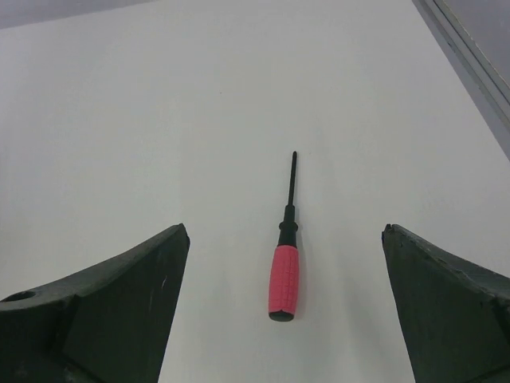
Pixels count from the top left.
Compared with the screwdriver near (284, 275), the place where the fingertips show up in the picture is higher.
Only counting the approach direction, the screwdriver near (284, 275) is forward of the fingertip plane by 34 millimeters.
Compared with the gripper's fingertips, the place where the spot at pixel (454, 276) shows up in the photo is lower.
